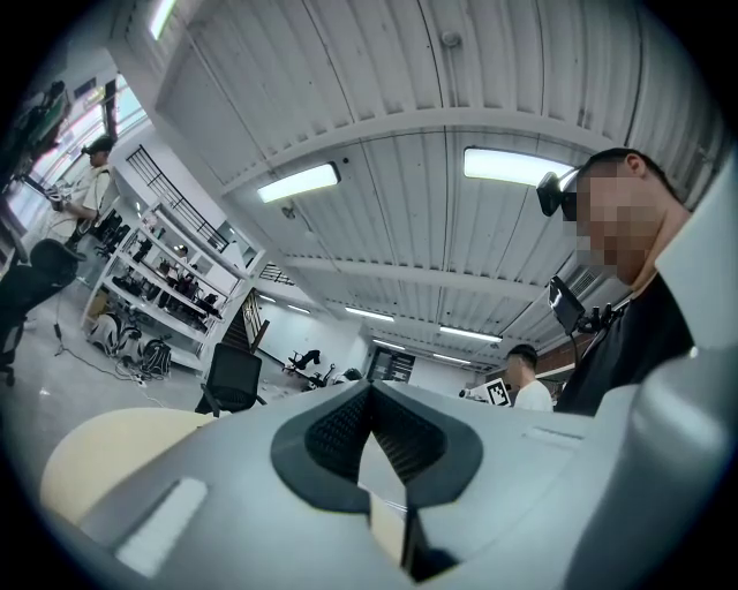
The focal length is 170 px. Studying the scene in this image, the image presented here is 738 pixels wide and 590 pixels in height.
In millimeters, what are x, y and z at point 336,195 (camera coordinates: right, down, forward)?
(-375, -1189, 1913)

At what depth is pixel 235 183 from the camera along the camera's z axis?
1891mm

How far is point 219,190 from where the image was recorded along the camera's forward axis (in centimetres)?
211.6

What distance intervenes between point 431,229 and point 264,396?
4.25 meters

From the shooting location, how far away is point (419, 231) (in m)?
1.97

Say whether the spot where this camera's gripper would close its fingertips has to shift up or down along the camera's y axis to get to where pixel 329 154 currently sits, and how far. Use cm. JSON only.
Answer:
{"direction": "up", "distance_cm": 146.5}

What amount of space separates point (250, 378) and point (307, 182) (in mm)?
1864

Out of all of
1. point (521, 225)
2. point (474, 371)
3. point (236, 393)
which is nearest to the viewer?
point (236, 393)

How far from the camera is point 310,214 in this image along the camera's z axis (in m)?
2.37

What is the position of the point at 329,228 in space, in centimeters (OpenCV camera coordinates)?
(-57.5, -98.8, 250.6)

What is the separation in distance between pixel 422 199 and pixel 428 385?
5.73 metres

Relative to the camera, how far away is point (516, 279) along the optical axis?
193.2 centimetres

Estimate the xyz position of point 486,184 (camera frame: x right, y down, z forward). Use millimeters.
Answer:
(1038, -957, 1203)

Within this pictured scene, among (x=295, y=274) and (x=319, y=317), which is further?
(x=319, y=317)

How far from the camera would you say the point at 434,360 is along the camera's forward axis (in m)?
5.66

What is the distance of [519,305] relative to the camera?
7.686ft

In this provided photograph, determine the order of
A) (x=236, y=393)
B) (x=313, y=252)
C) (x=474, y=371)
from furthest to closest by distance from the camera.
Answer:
(x=474, y=371) → (x=313, y=252) → (x=236, y=393)

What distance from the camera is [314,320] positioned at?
5762mm

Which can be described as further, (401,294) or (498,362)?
(498,362)

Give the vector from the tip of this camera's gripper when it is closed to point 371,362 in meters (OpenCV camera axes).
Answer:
(0.149, 2.334, 5.718)

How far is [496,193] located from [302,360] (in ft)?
19.45

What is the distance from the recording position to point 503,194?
3.907ft

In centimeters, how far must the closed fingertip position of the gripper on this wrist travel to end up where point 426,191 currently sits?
183.7

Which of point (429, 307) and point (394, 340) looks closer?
point (429, 307)

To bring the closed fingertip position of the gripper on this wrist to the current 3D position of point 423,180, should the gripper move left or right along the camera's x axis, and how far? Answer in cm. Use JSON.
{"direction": "right", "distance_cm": 51.6}

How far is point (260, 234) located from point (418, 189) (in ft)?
10.26

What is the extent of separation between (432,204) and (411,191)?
0.843 ft
